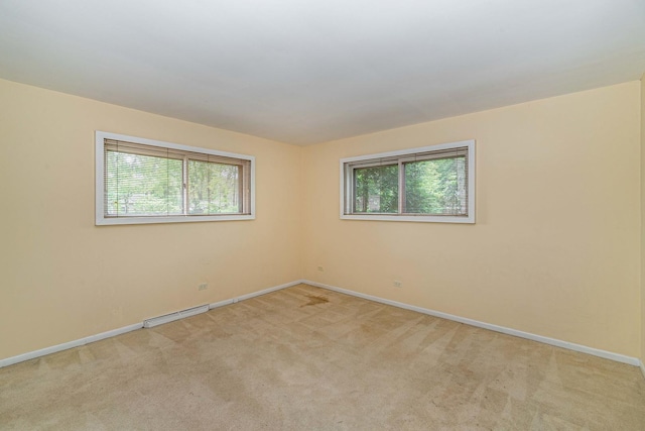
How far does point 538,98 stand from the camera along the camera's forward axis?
9.22ft

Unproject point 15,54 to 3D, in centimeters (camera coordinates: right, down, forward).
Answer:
(-216, -113, 201)

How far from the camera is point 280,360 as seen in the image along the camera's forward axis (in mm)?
2529

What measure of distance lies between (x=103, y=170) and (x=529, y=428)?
413cm

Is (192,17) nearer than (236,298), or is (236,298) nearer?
(192,17)

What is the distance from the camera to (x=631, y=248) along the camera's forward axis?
2465 millimetres

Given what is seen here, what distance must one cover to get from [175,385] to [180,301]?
156cm

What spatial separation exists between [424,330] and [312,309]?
1.42 meters

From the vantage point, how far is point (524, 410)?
1907 millimetres

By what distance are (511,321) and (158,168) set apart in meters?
4.33

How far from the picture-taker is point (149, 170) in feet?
10.9

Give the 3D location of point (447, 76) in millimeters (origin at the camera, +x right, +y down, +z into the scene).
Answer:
(1033, -1145, 2352)

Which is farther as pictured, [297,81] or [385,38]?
[297,81]

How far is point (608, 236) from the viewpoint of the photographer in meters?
2.56

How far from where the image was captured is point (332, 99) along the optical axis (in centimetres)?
286

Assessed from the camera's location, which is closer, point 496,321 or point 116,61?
point 116,61

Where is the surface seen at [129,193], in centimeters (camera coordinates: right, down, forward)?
(-215, -25, 318)

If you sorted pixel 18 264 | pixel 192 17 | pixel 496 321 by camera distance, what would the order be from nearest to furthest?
1. pixel 192 17
2. pixel 18 264
3. pixel 496 321

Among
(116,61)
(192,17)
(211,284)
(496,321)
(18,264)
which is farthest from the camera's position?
(211,284)

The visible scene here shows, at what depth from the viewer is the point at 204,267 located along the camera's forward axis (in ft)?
12.5

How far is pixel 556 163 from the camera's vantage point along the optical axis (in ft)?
9.07

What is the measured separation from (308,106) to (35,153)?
2.56 metres

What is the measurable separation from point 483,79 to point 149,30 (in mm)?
2495
